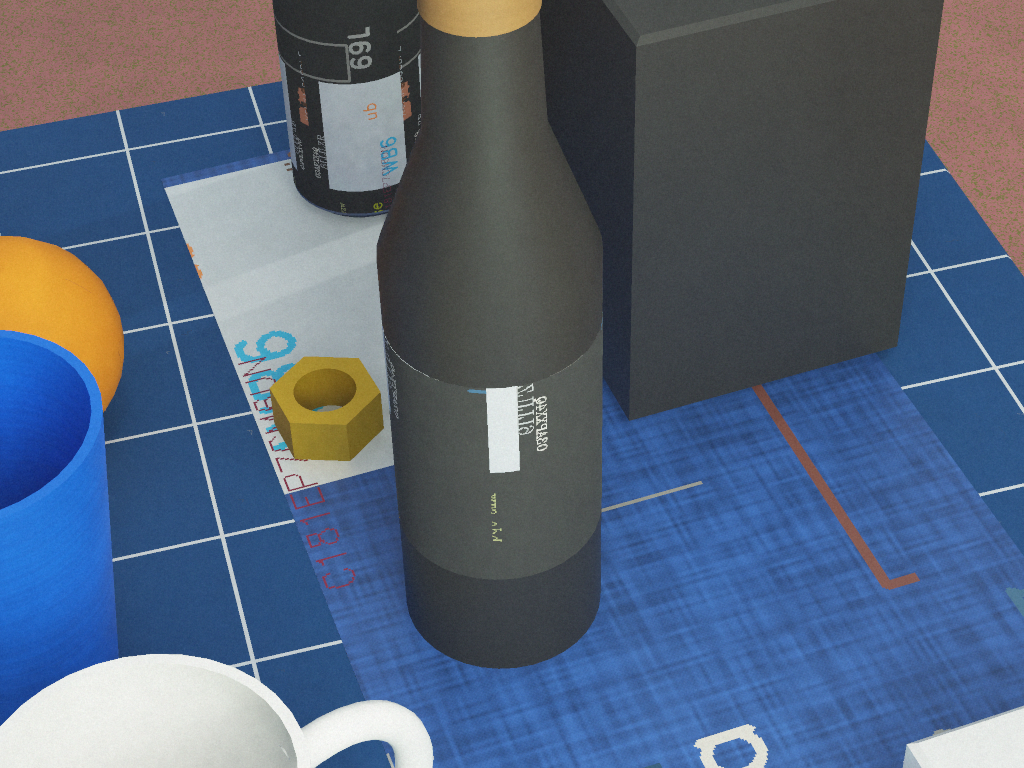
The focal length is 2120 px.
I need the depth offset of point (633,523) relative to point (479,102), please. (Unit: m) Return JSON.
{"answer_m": 0.165}
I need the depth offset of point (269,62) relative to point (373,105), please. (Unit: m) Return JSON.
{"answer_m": 1.495}
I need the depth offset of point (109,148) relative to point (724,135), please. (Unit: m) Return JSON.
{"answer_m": 0.189}
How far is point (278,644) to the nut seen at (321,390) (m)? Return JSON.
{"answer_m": 0.104}
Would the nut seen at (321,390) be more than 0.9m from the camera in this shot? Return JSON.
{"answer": false}
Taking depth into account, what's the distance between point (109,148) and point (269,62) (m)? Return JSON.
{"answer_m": 1.447}
